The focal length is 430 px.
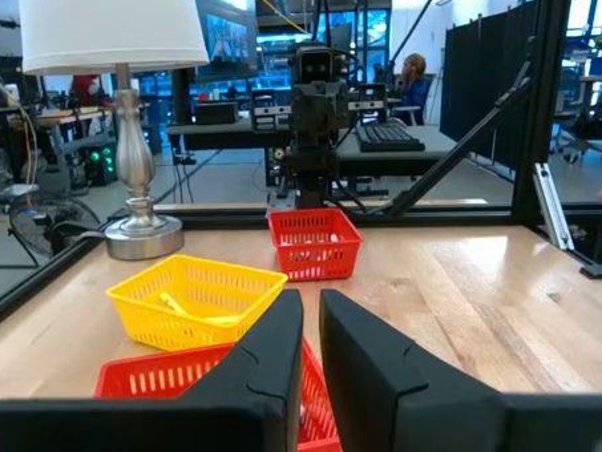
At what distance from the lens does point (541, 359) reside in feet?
1.34

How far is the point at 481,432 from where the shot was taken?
40mm

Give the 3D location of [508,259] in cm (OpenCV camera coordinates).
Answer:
(29.0, 4.8, 63.2)

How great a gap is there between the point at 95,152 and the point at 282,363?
15.366ft

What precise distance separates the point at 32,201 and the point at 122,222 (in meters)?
3.22

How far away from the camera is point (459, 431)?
43mm

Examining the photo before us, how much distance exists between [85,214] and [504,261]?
2.62 meters

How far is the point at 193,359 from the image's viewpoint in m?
0.32

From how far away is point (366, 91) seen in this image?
0.61m

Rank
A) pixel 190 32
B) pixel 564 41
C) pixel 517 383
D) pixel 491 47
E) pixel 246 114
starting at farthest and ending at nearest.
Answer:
1. pixel 491 47
2. pixel 246 114
3. pixel 564 41
4. pixel 190 32
5. pixel 517 383

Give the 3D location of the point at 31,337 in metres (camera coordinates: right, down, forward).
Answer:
(-0.293, 0.120, 0.439)

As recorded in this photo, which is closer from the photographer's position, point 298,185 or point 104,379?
point 104,379

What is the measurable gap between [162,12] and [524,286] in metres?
0.58

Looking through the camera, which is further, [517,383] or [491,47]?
[491,47]

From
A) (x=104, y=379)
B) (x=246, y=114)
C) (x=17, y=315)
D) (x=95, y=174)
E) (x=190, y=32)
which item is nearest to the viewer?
(x=104, y=379)

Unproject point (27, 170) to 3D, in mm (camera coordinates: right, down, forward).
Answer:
(-2438, -491, 3613)

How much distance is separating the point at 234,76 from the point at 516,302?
1.08 m

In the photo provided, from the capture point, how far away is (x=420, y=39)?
4546 millimetres

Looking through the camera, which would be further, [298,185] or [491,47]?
[491,47]

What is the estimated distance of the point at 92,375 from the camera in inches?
14.97

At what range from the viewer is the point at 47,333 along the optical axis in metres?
0.45

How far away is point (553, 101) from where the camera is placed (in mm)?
713

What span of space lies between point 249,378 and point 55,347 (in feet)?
1.47
